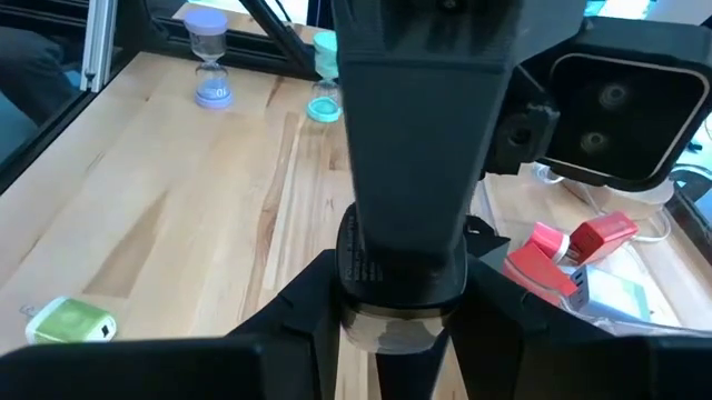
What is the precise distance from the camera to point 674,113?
0.110 metres

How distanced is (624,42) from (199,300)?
29.2cm

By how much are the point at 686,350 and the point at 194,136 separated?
1.406 feet

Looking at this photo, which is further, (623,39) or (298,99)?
(298,99)

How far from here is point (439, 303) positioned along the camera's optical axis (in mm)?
77

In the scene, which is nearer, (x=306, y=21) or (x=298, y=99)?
(x=298, y=99)

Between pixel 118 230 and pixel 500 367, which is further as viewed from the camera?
pixel 118 230

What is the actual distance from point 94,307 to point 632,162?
304 millimetres

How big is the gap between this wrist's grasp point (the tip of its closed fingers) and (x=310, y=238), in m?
0.233

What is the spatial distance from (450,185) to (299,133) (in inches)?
15.14

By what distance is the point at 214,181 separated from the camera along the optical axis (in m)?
0.356

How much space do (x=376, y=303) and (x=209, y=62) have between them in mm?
421

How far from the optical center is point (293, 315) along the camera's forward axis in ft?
0.214

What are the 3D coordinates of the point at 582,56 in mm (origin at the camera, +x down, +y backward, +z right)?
(-46, -115, 71)

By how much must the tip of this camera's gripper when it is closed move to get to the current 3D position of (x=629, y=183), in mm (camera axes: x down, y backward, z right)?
(-24, -19, 85)

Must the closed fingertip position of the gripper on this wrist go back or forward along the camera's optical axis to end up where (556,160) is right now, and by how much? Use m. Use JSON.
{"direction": "forward", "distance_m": 0.031}

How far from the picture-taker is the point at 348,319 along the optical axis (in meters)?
0.087

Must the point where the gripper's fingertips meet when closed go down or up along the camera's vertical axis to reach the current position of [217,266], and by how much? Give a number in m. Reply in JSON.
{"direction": "down", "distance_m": 0.036}

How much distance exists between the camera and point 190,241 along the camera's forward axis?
1.006ft

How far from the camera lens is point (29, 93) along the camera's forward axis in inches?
36.56

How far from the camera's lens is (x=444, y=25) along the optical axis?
0.061 metres

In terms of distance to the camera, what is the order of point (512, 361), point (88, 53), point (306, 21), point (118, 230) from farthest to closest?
point (306, 21), point (88, 53), point (118, 230), point (512, 361)

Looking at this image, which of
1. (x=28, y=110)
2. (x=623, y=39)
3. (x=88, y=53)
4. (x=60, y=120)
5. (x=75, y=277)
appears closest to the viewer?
(x=623, y=39)

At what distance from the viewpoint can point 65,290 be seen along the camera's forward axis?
0.260 meters

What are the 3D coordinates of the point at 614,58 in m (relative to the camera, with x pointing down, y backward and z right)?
(-0.044, -0.110, 0.078)

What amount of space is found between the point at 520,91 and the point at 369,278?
84 mm

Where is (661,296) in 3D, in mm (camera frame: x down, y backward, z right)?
(99, -367, 308)
